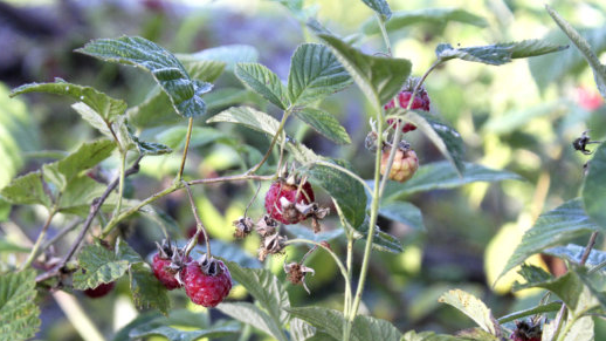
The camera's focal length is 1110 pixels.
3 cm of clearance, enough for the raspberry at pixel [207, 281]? yes
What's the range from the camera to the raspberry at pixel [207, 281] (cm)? 36.7 cm
